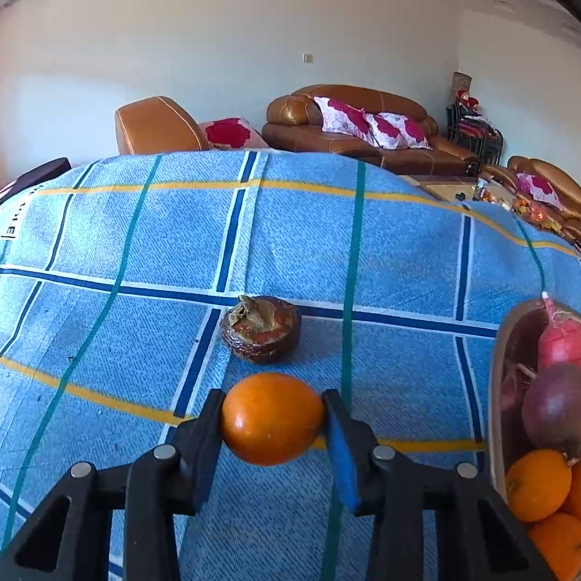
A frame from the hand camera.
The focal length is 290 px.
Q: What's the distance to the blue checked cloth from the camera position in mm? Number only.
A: 158
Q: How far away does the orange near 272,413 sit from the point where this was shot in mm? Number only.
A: 93
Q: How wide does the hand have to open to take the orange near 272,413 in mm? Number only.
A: 35
